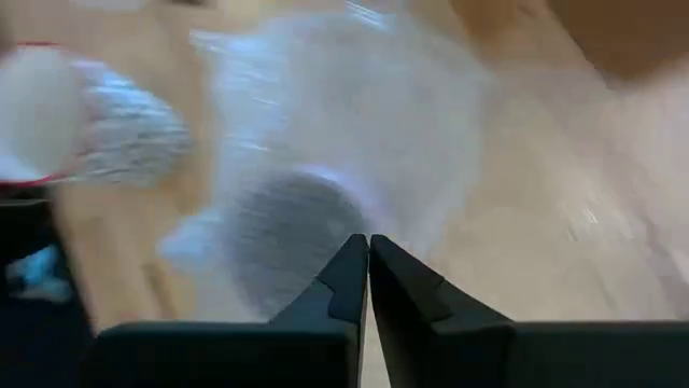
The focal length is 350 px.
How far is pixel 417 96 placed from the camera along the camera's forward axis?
0.26 meters

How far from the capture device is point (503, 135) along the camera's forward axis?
0.818 ft

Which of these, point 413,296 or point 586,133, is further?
point 586,133

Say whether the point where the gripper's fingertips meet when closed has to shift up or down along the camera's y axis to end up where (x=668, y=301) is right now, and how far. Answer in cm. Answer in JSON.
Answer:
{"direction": "down", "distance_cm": 4.9}

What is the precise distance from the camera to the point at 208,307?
27.3cm

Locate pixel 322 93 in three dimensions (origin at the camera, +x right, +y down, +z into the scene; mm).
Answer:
(-18, -80, 275)

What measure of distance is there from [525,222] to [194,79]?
284 mm

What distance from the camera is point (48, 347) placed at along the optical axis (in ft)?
0.96

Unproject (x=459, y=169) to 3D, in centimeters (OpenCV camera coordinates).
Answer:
(8.2, -1.9, 25.2)

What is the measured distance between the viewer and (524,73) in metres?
0.25

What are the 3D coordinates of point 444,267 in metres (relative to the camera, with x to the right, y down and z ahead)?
(0.070, 0.051, 0.246)

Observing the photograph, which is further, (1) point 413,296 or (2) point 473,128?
(2) point 473,128

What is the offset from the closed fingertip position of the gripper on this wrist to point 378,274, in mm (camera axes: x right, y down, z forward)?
(-2, 1, -21)

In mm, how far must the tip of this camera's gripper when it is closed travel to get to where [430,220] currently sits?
151

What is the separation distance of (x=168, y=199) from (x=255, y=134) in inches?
3.60

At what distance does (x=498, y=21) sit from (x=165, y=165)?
0.27 m

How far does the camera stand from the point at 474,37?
26.0 centimetres

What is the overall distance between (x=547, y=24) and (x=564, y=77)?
0.04m

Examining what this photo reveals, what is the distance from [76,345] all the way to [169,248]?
0.376 feet

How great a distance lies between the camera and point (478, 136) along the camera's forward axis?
0.25m

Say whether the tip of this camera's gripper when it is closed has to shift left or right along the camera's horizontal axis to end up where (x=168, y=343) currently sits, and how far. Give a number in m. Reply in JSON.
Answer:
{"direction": "left", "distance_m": 0.028}

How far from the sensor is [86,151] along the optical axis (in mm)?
187

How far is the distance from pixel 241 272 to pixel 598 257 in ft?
0.83

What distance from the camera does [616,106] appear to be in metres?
0.24
